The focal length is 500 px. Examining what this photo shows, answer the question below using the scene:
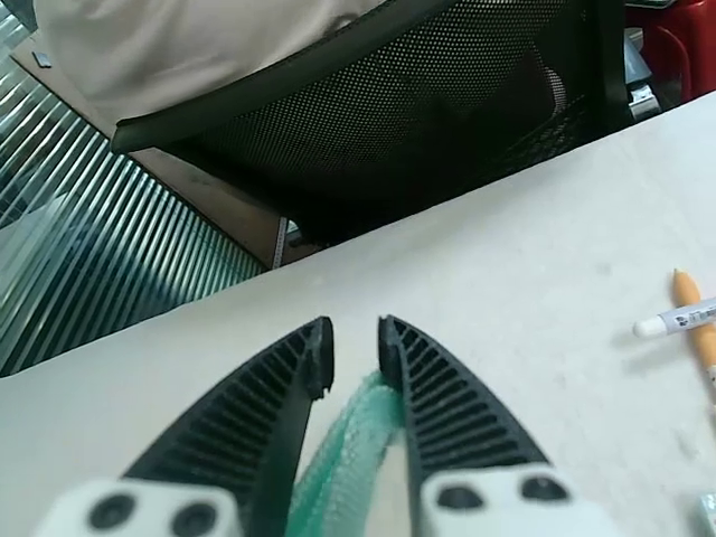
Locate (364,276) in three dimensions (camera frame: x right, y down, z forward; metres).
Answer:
(-0.006, 0.006, 0.369)

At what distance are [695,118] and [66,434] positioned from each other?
0.520 meters

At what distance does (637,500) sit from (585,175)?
202 mm

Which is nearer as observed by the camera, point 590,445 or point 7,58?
point 590,445

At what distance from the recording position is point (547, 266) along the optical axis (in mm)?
313

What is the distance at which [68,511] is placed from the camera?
72 millimetres

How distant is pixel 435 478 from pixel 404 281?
273 mm

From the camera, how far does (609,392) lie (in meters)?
0.260

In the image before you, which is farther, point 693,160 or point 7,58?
point 7,58

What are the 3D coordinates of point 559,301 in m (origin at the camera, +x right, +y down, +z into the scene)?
(0.111, 0.019, 0.297)

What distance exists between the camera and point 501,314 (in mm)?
308

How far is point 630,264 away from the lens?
29.2 cm

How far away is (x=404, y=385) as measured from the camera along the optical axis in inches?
4.37

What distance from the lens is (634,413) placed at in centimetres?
25.0

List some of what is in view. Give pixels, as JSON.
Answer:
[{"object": "orange pencil", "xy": [700, 324]}, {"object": "white pen", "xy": [672, 322]}, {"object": "black mesh chair", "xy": [425, 102]}]

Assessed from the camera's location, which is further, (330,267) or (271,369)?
(330,267)

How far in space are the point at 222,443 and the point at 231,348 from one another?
1.004 ft

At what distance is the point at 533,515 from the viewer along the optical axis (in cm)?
7.3
